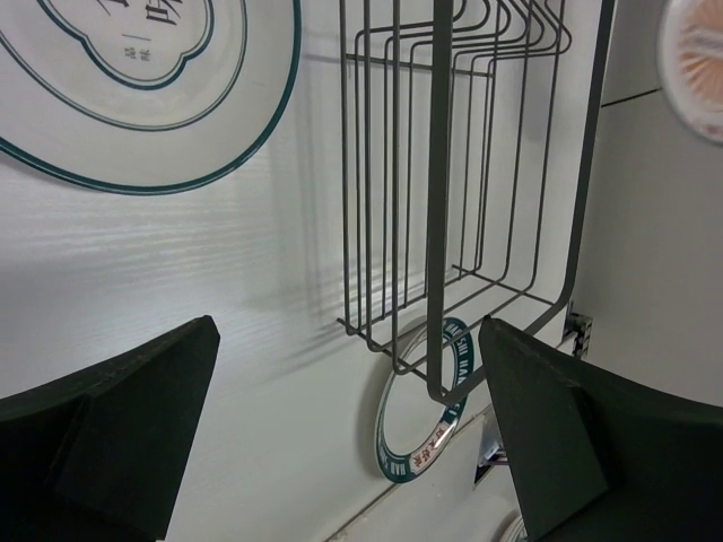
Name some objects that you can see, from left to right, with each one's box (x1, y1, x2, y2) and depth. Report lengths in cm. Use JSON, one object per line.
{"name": "black wire rack", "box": [339, 0, 613, 405], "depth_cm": 21.3}
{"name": "white plate green rim", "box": [375, 317, 474, 483], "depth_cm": 46.6}

